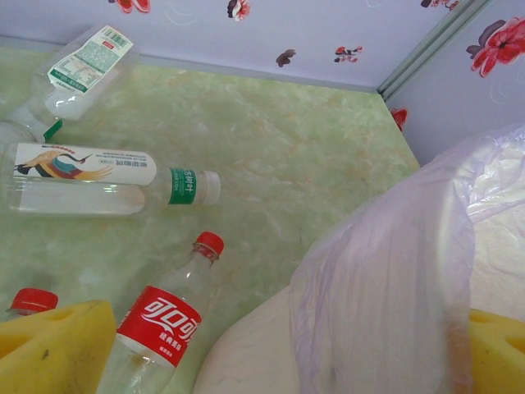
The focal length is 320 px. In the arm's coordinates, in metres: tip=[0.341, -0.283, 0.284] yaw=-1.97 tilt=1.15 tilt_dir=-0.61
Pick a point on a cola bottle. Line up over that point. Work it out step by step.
Cola bottle: at (160, 324)
Spot straight below the gripper: (144, 370)
Offset right in the image ~ 0.001 m
Offset up in the image ~ 0.031 m
Image right, in the arm's axes = (cos(yaw), sin(yaw)) = (cos(-1.97), sin(-1.97)) = (-0.389, -0.921)
Image up, in the arm's axes = (-sin(yaw), cos(yaw)) = (0.921, -0.389)
Move = offset right * image right + offset up * image up = 0.001 * (-0.389, -0.921) + 0.031 * (0.921, -0.389) = (0.028, -0.013) m
Goal = tip + move = (0.341, -0.283) + (0.028, -0.013) = (0.369, -0.296) m
Length of the move = sqrt(0.028**2 + (-0.013)**2) = 0.031 m
Lined up before moving (within 0.02 m)? 0.031 >= 0.02, so no
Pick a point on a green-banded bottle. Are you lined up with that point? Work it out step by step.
Green-banded bottle: at (98, 176)
Spot straight below the gripper: (144, 370)
Offset right in the image ~ -0.081 m
Offset up in the image ~ 0.151 m
Image right, in the arm's axes = (cos(yaw), sin(yaw)) = (cos(-1.97), sin(-1.97)) = (-0.389, -0.921)
Image up, in the arm's axes = (-sin(yaw), cos(yaw)) = (0.921, -0.389)
Move = offset right * image right + offset up * image up = -0.081 * (-0.389, -0.921) + 0.151 * (0.921, -0.389) = (0.171, 0.016) m
Goal = tip + move = (0.341, -0.283) + (0.171, 0.016) = (0.512, -0.267) m
Length of the move = sqrt(0.171**2 + 0.016**2) = 0.172 m
Lined up (within 0.02 m)? 0.172 >= 0.02, so no
